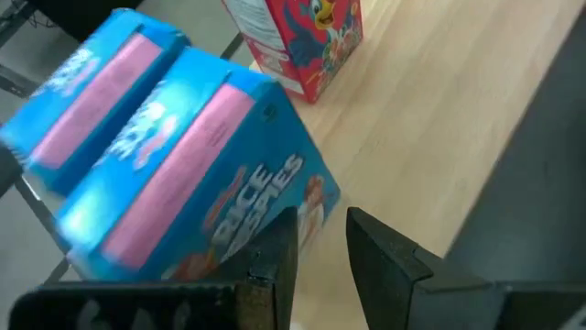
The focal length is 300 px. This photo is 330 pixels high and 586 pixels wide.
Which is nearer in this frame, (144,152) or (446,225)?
(144,152)

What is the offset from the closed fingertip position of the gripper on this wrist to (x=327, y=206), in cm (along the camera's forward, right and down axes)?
(6.6, 0.9, 0.4)

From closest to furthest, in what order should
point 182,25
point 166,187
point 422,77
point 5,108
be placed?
point 166,187
point 422,77
point 182,25
point 5,108

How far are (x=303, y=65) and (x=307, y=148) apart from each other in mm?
85

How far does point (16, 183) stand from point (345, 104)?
2.305 meters

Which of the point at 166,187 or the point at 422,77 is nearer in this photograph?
the point at 166,187

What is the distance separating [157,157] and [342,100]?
0.528ft

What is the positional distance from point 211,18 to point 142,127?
1.965 metres

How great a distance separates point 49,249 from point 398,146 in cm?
191.0

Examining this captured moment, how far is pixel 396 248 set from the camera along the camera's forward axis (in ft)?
0.235

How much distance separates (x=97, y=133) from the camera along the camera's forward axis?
0.100m

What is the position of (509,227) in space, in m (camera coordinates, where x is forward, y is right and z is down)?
(0.283, 0.206, 0.058)

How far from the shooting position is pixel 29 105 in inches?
4.18

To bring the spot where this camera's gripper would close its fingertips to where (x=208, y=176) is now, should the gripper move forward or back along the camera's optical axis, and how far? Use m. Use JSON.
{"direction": "back", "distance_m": 0.030}

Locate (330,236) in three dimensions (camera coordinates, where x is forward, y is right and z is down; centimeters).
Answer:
(18.3, 2.1, 4.2)

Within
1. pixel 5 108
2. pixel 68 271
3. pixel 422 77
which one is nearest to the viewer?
pixel 422 77

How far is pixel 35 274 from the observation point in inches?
57.92

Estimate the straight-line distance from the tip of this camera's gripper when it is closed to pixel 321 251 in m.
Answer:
0.078

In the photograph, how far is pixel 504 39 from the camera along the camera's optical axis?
0.197m

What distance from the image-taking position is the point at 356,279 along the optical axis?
0.092m

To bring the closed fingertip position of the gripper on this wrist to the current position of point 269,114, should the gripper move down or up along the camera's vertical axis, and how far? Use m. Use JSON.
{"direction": "up", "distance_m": 0.035}

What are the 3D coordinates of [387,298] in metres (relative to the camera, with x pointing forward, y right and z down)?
(0.070, 0.022, 0.031)

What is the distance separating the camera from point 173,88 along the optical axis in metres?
0.087

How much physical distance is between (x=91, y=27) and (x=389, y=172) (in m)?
2.372

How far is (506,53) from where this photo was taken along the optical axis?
19.4cm

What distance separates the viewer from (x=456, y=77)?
198 millimetres

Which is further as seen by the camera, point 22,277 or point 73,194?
point 22,277
